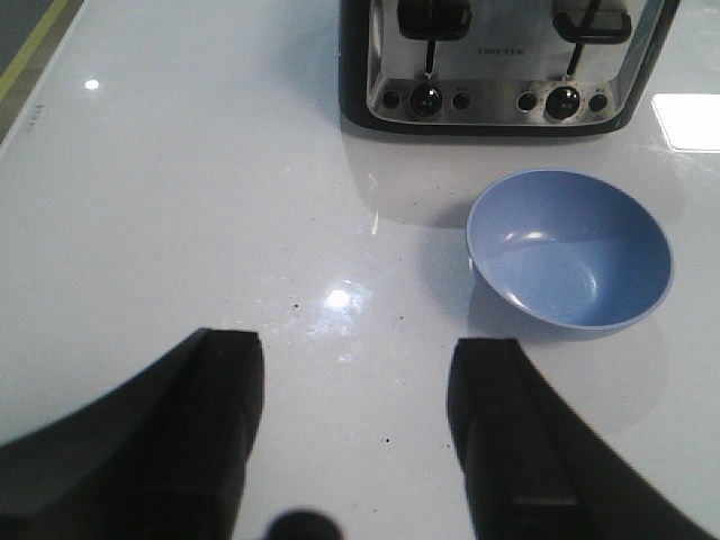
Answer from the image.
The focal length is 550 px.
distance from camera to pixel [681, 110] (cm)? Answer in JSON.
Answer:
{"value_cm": 54}
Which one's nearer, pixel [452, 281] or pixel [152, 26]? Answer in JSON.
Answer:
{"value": "pixel [452, 281]"}
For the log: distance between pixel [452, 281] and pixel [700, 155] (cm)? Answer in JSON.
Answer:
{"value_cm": 27}
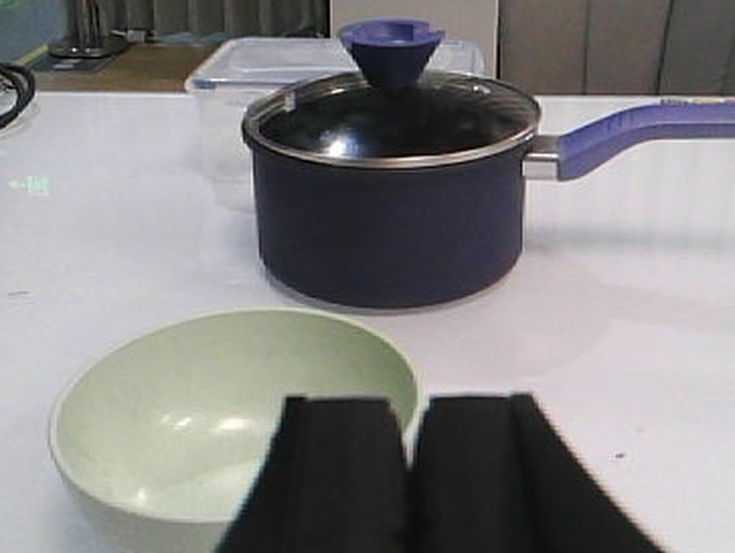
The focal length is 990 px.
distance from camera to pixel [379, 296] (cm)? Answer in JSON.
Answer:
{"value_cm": 54}
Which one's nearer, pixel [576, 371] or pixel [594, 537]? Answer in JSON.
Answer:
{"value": "pixel [594, 537]"}
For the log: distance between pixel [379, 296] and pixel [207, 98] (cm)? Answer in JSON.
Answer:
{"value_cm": 23}
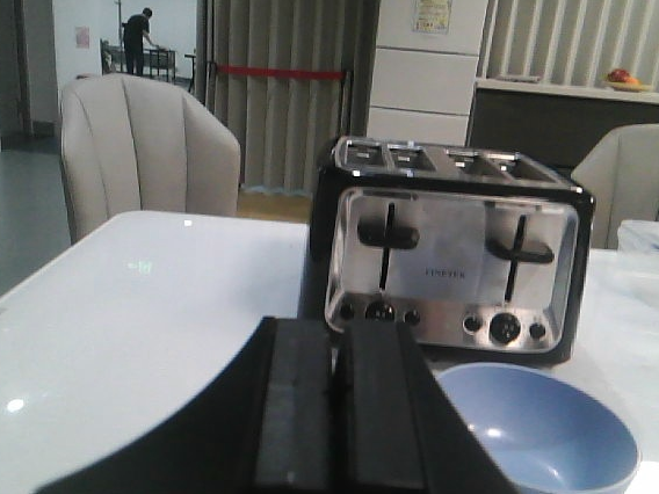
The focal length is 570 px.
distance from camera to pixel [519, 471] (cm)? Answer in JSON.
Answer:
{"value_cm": 40}
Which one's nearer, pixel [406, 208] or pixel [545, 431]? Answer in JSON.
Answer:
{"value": "pixel [545, 431]"}
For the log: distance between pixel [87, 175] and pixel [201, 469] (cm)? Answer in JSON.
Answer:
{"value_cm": 145}
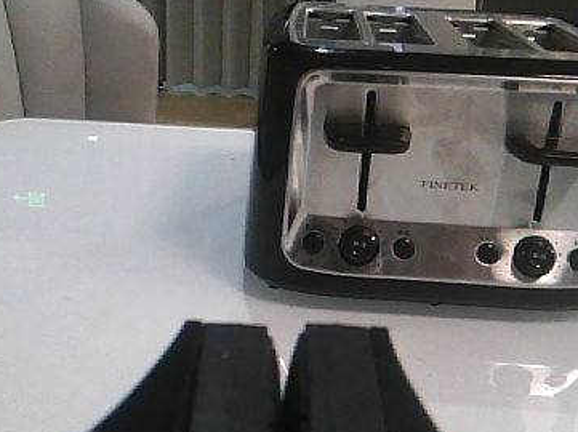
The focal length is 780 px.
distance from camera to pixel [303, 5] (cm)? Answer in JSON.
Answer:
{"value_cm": 67}
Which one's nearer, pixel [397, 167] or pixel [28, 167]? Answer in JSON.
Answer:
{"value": "pixel [397, 167]"}
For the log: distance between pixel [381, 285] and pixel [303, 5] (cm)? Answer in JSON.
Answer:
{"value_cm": 27}
